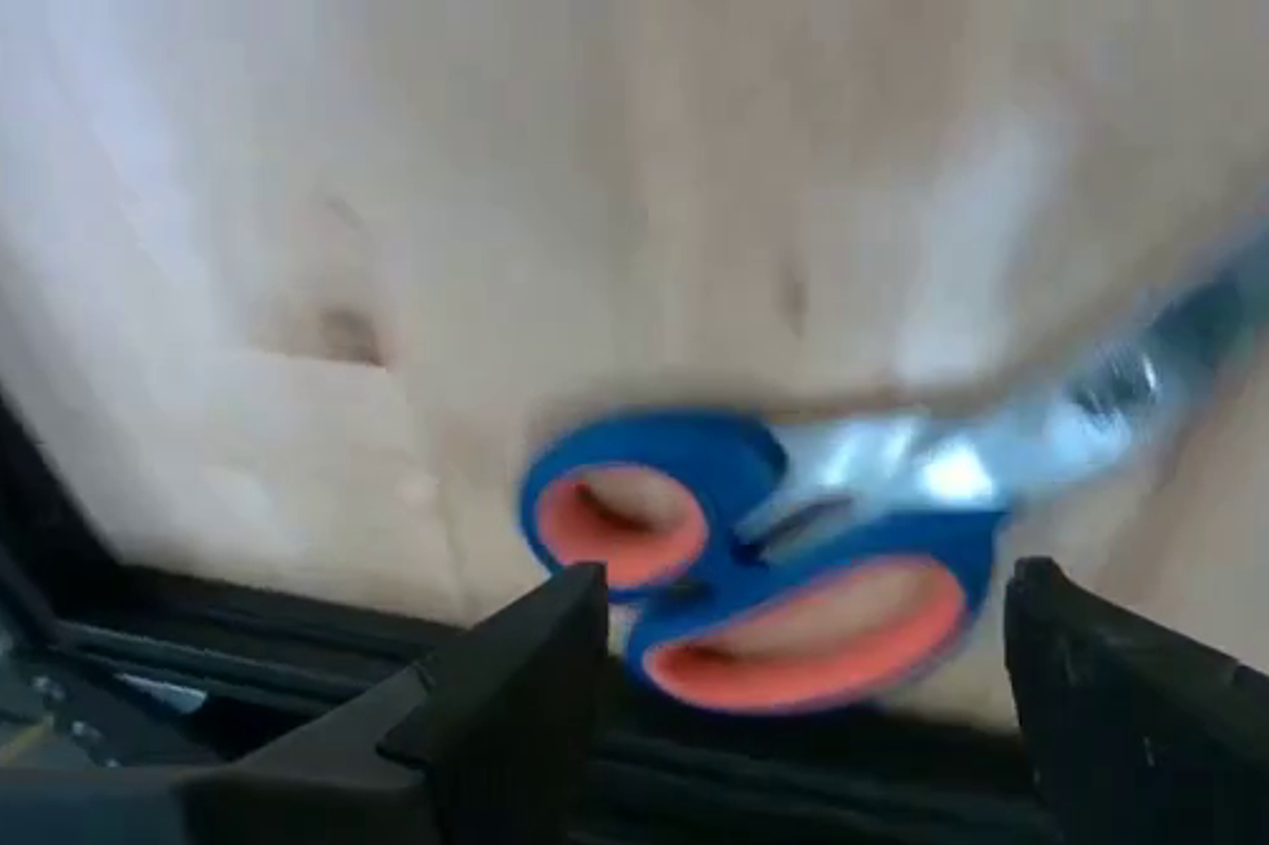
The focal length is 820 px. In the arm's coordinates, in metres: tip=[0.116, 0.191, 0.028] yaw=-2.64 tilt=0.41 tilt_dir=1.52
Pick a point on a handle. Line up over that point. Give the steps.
Handle: at (705, 455)
Where the gripper would land: (846, 426)
Offset right in the image ≈ -0.024 m
Offset up in the image ≈ -0.006 m
Image right, in the arm's axes = (cos(yaw), sin(yaw)) = (cos(-2.64), sin(-2.64)) = (-0.877, -0.481)
Image up, in the arm's axes = (-sin(yaw), cos(yaw)) = (0.481, -0.877)
Move = offset right * image right + offset up * image up = -0.024 * (-0.877, -0.481) + (-0.006) * (0.481, -0.877) = (0.018, 0.017) m
Goal = tip + move = (0.116, 0.191) + (0.018, 0.017) = (0.134, 0.208) m
Distance to move = sqrt(0.018^2 + 0.017^2) = 0.025 m
Lined up already (within 0.02 m)? 0.025 >= 0.02, so no
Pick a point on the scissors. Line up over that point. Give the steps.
Scissors: at (816, 505)
Where the gripper would land: (846, 426)
Offset right in the image ≈ -0.004 m
Offset up in the image ≈ -0.018 m
Image right, in the arm's axes = (cos(yaw), sin(yaw)) = (cos(-2.64), sin(-2.64)) = (-0.877, -0.481)
Image up, in the arm's axes = (-sin(yaw), cos(yaw)) = (0.481, -0.877)
Move = offset right * image right + offset up * image up = -0.004 * (-0.877, -0.481) + (-0.018) * (0.481, -0.877) = (-0.005, 0.018) m
Goal = tip + move = (0.116, 0.191) + (-0.005, 0.018) = (0.111, 0.209) m
Distance to move = sqrt((-0.005)^2 + 0.018^2) = 0.019 m
Lined up already (within 0.02 m)? 0.019 < 0.02, so yes
